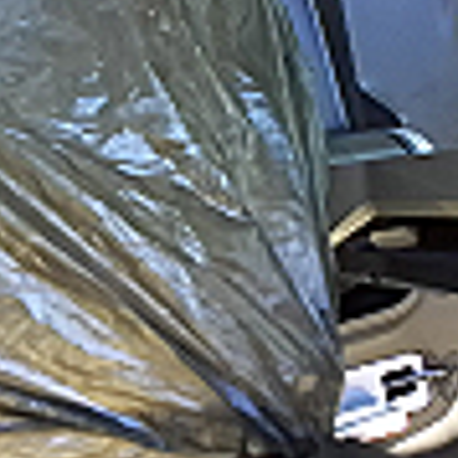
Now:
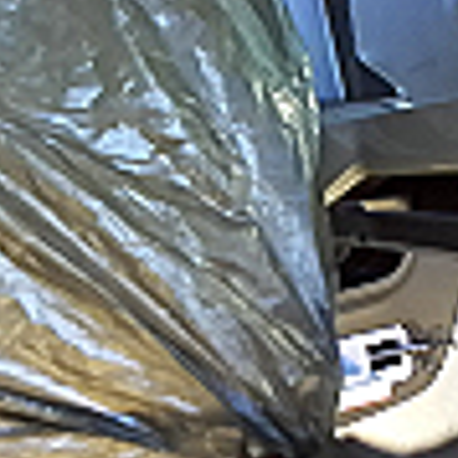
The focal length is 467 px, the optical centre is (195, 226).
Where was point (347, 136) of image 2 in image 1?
[353, 174]
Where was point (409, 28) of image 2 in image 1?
[408, 57]
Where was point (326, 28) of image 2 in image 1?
[326, 59]
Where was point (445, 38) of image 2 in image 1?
[444, 66]
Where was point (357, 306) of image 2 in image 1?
[369, 335]
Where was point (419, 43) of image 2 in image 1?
[419, 72]
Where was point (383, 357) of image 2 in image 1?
[398, 386]
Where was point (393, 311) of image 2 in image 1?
[406, 339]
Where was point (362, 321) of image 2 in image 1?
[375, 350]
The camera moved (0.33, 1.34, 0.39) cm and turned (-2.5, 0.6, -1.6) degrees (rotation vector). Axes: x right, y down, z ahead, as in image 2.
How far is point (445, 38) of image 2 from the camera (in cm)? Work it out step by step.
Same point in image 1: (444, 66)
Lens distortion: small
Without the rotation = (444, 66) rotated by (2.5, -0.6, 1.6) degrees = (446, 51)
Shift in y = 51 − 38 = 13 px
Pixels from centre = 51 − 226 = -175 px
Depth = (focal length × move down − pixels from centre × move ahead) / shift = (467 × 1.34 − (-175) × 0.39) / 13 = (625.78 − (-68.25)) / 13 = 694.03 / 13 = 53.4 cm
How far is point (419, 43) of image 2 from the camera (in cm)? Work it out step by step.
Same point in image 1: (419, 72)
Lens distortion: small
Without the rotation = (419, 72) rotated by (2.5, -0.6, 1.6) degrees = (421, 56)
Shift in y = 56 − 43 = 13 px
Pixels from centre = 56 − 226 = -170 px
Depth = (focal length × move down − pixels from centre × move ahead) / shift = (467 × 1.34 − (-170) × 0.39) / 13 = (625.78 − (-66.3)) / 13 = 692.08 / 13 = 53.2 cm
